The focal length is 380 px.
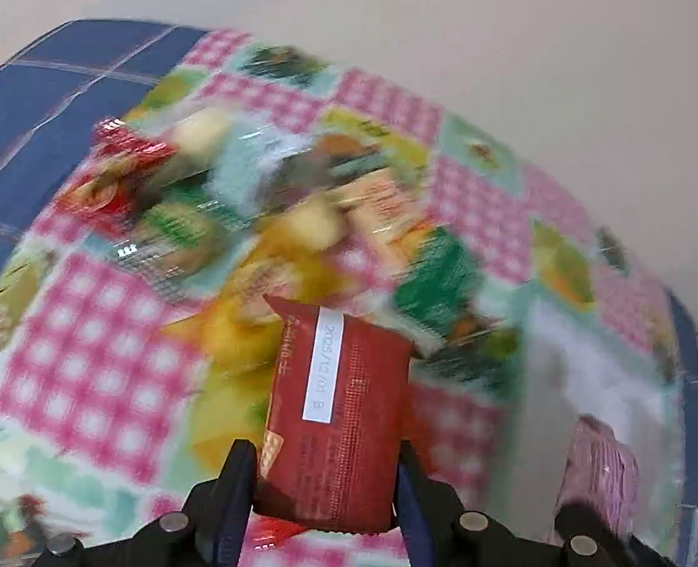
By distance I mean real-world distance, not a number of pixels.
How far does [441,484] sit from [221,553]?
5.7 cm

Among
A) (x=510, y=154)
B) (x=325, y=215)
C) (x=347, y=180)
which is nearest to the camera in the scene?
(x=325, y=215)

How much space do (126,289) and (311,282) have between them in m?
0.12

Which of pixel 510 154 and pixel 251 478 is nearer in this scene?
pixel 251 478

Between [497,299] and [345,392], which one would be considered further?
[497,299]

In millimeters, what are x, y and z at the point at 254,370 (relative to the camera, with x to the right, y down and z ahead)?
(-58, 53, 227)

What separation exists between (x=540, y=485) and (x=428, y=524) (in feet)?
0.85

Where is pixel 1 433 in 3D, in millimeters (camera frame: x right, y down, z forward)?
(-212, 80, 147)

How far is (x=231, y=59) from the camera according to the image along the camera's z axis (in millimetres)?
364

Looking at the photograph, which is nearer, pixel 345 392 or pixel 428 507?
pixel 428 507

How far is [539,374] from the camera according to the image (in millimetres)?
309

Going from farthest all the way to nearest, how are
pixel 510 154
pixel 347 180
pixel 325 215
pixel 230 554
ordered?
pixel 510 154
pixel 347 180
pixel 325 215
pixel 230 554

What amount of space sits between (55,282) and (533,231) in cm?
45.3

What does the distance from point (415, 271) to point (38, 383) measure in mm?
262

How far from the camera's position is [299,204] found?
0.844ft

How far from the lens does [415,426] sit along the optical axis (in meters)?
0.25

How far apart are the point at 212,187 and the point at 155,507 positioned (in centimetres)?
22.5

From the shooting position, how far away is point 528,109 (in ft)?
1.34

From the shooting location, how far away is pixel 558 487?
0.26 metres

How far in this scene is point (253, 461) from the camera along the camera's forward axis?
0.313 ft

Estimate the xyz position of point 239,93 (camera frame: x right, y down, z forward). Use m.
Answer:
(-0.105, -0.198, 0.346)

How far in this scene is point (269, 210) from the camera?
0.889 ft

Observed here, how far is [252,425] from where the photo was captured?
211 mm
